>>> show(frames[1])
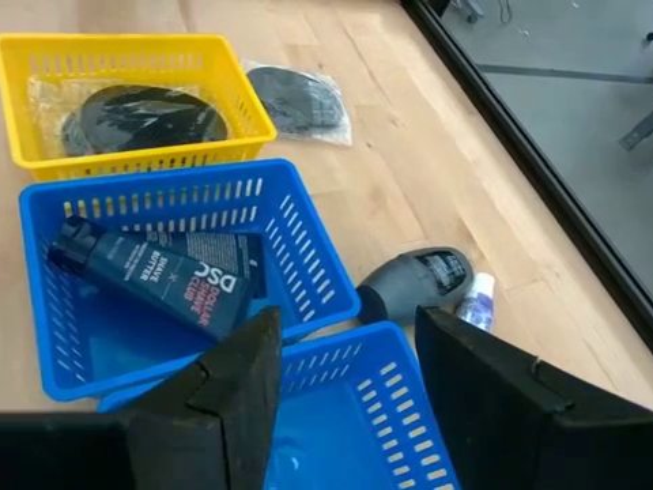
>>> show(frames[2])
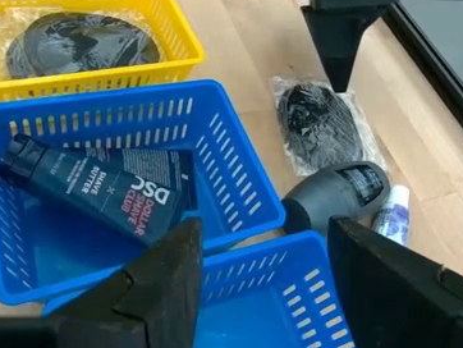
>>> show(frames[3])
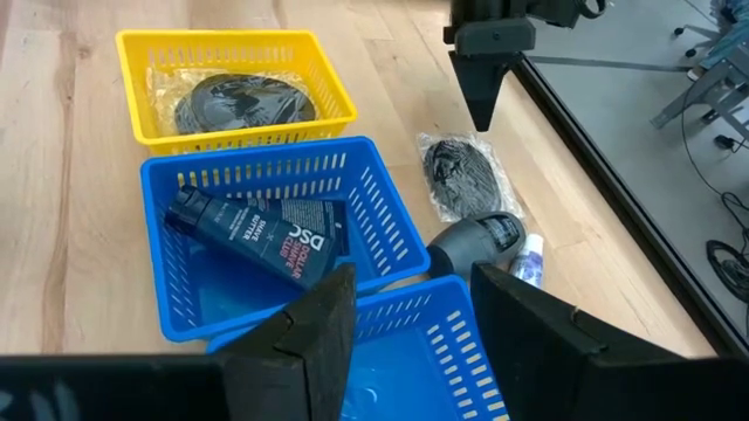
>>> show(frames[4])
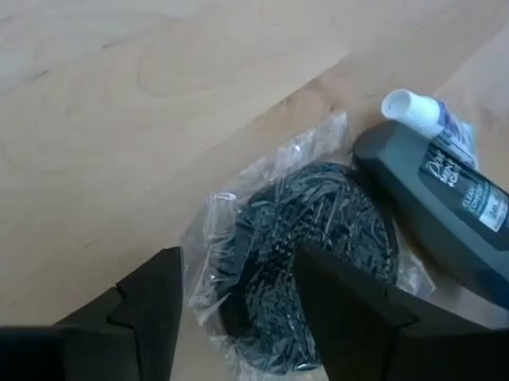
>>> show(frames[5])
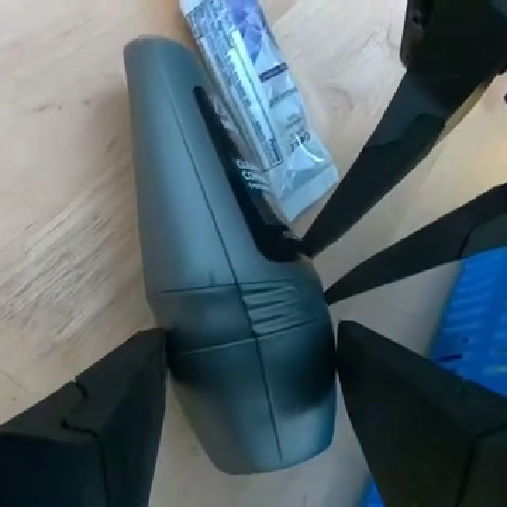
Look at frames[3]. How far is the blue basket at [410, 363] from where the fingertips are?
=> 17.0 centimetres
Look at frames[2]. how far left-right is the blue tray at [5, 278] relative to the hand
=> left by 10.9 centimetres
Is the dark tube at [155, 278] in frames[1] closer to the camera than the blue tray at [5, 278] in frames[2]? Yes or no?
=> no
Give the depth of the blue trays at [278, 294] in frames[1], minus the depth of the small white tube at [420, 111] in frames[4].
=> 13.0 centimetres
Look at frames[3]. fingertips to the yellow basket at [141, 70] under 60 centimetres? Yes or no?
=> yes
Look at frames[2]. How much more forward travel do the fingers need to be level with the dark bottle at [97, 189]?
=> 11.1 centimetres
